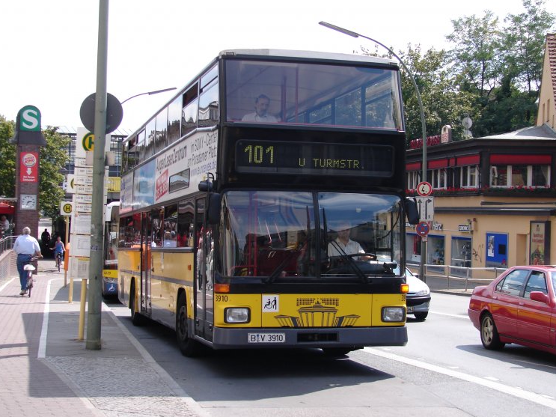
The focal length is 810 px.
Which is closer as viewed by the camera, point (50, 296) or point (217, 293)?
point (217, 293)

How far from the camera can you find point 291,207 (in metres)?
10.1

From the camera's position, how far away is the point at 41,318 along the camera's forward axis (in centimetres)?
1646

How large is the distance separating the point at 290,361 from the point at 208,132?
370 cm

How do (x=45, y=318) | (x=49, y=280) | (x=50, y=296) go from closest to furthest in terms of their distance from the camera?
(x=45, y=318), (x=50, y=296), (x=49, y=280)

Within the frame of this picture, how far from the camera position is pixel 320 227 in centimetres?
1005

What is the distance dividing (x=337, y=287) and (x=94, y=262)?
3.71m

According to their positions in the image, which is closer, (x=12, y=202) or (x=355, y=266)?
(x=355, y=266)

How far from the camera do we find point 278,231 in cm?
995

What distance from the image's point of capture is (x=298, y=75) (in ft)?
34.6

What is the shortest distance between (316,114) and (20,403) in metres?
5.01

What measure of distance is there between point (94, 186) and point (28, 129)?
27.7 meters

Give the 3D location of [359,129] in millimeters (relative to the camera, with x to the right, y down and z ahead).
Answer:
(1054, -1025, 10510)

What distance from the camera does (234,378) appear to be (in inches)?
410

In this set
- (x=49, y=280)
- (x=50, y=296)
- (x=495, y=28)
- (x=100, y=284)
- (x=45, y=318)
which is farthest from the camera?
(x=495, y=28)

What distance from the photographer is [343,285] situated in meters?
10.1

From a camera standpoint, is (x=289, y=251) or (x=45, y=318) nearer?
(x=289, y=251)

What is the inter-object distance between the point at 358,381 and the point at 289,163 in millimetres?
2867

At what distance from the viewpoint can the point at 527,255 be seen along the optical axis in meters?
36.9

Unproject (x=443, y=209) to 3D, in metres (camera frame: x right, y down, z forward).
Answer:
(9.45, 0.08, 46.55)

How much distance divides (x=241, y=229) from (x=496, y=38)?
225 feet

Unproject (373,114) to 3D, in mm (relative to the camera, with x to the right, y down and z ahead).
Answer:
(1247, -1237, 10666)

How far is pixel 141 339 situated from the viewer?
14834 millimetres
